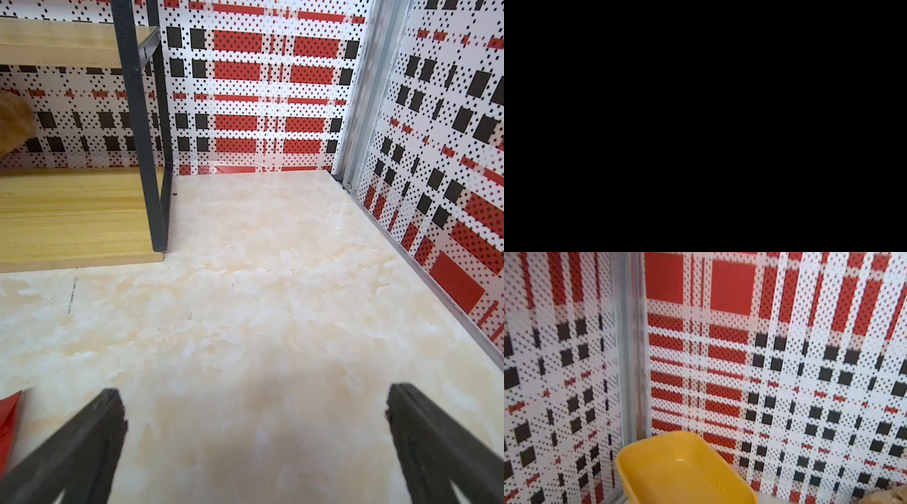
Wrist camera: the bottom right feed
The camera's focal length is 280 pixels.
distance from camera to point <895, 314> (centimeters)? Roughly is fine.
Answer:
36 centimeters
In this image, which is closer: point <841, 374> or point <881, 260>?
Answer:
point <881, 260>
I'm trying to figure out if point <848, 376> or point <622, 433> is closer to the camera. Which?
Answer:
point <848, 376>
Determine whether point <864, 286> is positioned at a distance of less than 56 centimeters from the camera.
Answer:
yes
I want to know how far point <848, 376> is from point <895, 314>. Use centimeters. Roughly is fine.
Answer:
10 centimeters
